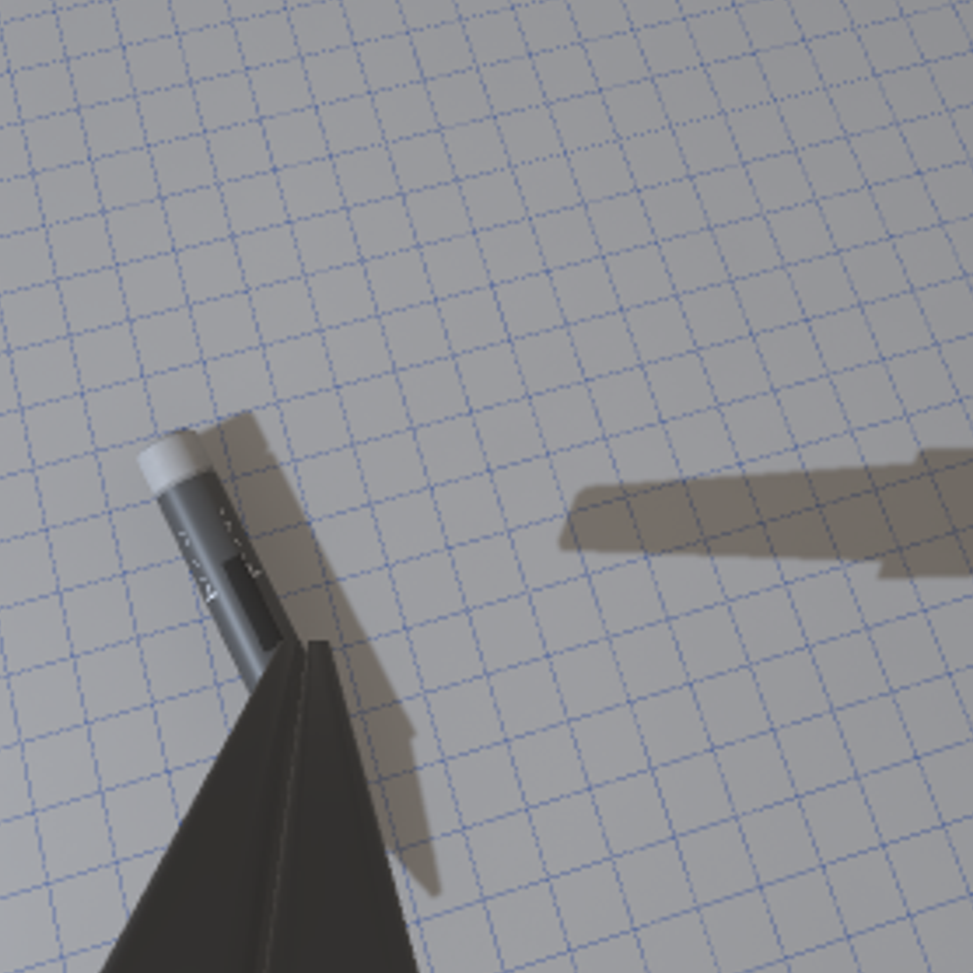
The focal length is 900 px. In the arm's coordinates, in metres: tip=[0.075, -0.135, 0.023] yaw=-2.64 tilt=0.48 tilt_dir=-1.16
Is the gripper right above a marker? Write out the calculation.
Marker: at (218, 551)
Going straight down, the gripper lands at: (313, 650)
Offset right in the picture ≈ -0.018 m
Offset up in the picture ≈ 0.020 m
Picture right, in the arm's axes = (cos(yaw), sin(yaw)) = (cos(-2.64), sin(-2.64)) = (-0.877, -0.481)
Picture up, in the arm's axes = (-sin(yaw), cos(yaw)) = (0.481, -0.877)
Move = offset right × picture right + offset up × picture up = -0.018 × (-0.877, -0.481) + 0.020 × (0.481, -0.877) = (0.025, -0.009) m
New position = tip + move = (0.075, -0.135) + (0.025, -0.009) = (0.100, -0.144) m
Length of the move = √(0.025² + (-0.009)²) = 0.027 m
Lined up (within 0.02 m)? 0.027 ≥ 0.02, so no
